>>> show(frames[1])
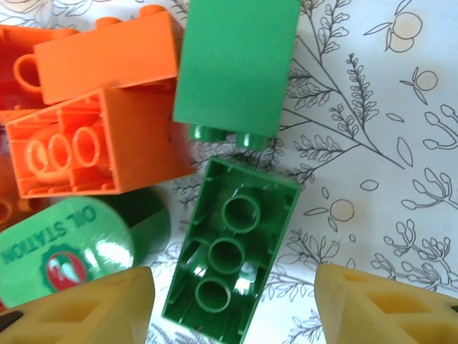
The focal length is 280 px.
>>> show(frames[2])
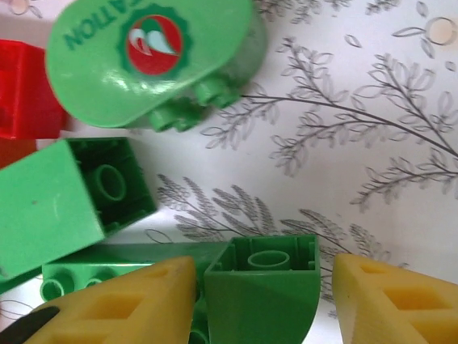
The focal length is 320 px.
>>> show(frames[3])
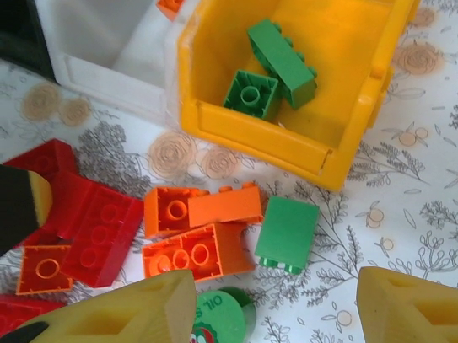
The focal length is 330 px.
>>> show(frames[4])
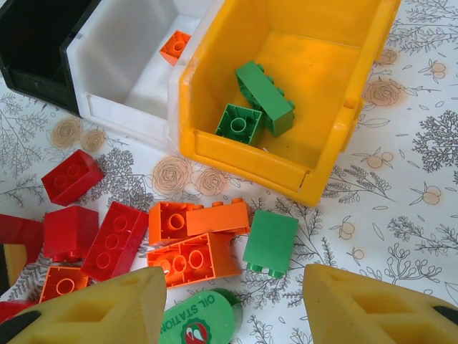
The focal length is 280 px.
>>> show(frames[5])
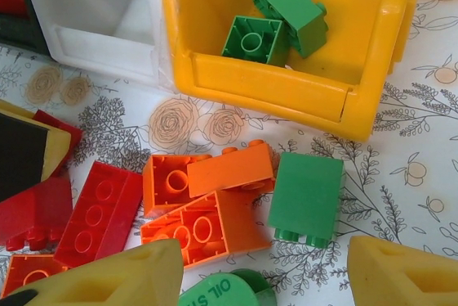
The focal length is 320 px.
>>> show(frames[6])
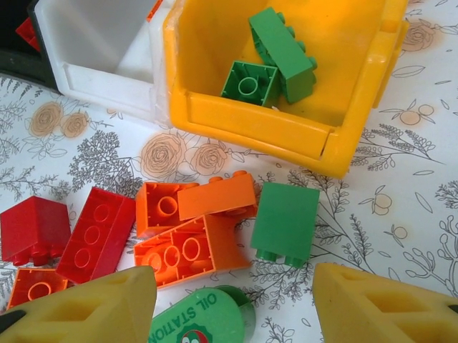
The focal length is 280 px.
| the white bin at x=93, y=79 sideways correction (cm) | left 10.7 |
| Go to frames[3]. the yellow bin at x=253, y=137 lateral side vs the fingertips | left |
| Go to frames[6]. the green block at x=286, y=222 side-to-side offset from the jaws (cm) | right 2.9 |
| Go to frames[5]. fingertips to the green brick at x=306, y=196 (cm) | 6.4 |
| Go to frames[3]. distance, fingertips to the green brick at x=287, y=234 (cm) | 10.6 |
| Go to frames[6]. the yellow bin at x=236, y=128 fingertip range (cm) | 10.1 |
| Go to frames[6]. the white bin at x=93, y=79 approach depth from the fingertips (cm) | 15.7 |
